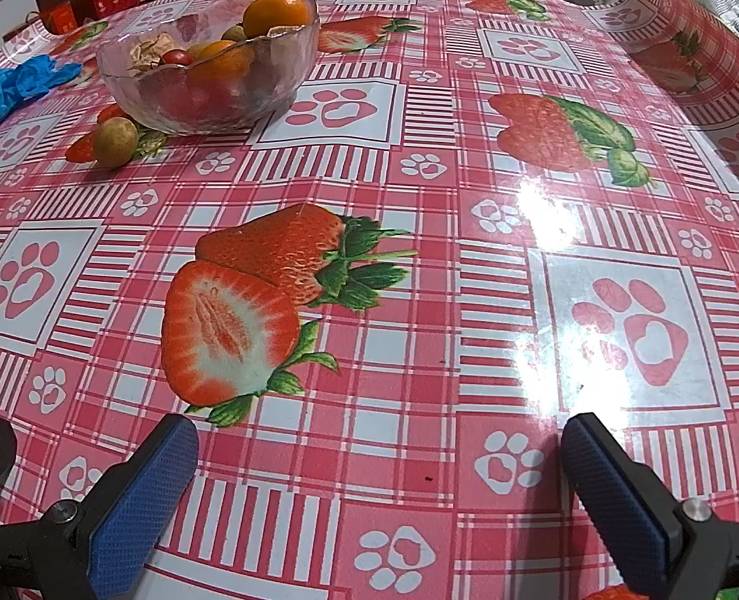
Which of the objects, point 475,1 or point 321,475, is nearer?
point 321,475

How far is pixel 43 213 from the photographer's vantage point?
17.7 centimetres

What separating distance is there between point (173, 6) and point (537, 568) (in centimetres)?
57.1

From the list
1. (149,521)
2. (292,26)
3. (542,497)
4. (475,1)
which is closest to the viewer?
(149,521)

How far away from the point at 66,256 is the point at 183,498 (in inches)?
4.92

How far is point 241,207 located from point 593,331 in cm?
14.1

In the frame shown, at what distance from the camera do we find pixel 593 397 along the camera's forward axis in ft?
0.380

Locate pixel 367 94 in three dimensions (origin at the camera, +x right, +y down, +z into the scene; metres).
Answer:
(-0.002, -0.113, 0.218)

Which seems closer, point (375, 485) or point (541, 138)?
point (375, 485)

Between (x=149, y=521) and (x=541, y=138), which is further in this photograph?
(x=541, y=138)

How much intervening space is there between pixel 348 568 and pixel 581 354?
0.094 meters

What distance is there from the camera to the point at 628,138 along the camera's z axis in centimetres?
19.6

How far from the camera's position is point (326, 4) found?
0.329 metres

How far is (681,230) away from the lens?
155mm

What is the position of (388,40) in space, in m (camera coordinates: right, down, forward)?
(0.013, -0.186, 0.268)

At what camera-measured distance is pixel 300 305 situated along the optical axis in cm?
13.8

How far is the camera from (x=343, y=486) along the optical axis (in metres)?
0.105

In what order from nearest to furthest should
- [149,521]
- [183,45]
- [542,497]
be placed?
[149,521] → [542,497] → [183,45]

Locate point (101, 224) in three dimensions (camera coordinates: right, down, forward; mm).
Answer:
(-122, -34, 167)

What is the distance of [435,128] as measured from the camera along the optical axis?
0.197 m

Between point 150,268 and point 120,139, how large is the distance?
0.278 feet

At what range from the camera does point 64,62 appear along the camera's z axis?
13.11 inches

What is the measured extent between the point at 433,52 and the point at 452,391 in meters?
0.236
